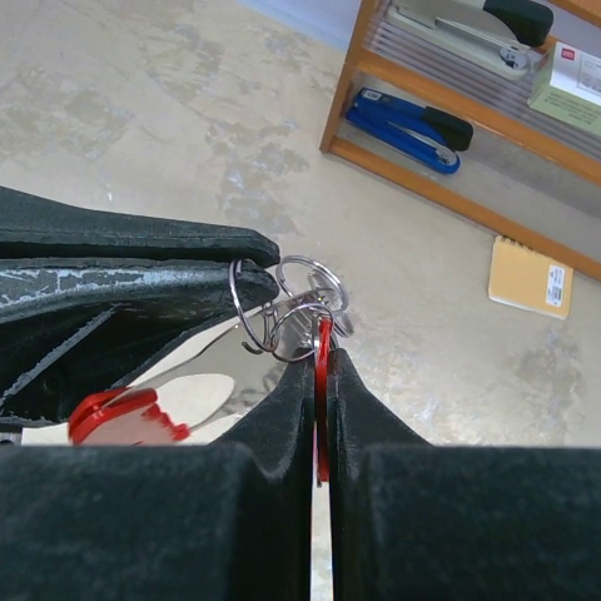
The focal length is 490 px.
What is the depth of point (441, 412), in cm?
53.5
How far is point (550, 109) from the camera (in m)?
0.475
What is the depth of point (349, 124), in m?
0.615
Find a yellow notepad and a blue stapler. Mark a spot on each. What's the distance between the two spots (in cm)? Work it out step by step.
Yellow notepad: pixel (526, 281), depth ≈ 59.2 cm
Blue stapler: pixel (423, 132), depth ≈ 58.3 cm
Offset across the image ≈ 21.7 cm
Depth offset = 59.2 − 58.3 = 0.9 cm
Straight-line distance = √(offset across the image² + depth offset²) = √(21.7² + 0.9²) = 21.7 cm
